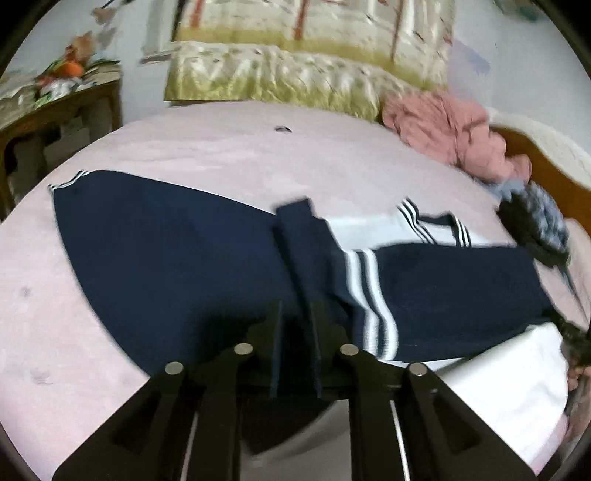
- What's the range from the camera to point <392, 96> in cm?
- 90.9 centimetres
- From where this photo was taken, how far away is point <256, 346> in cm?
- 7.9 centimetres
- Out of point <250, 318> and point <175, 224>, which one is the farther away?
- Point <175, 224>
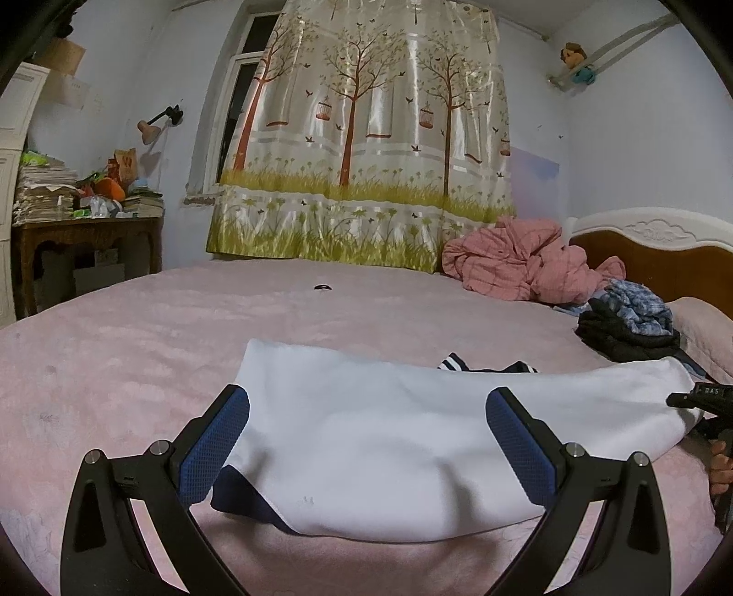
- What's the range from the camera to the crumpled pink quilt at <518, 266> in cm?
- 103.8 centimetres
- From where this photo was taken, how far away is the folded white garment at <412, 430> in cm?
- 16.2 centimetres
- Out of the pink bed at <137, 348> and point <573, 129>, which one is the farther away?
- Point <573, 129>
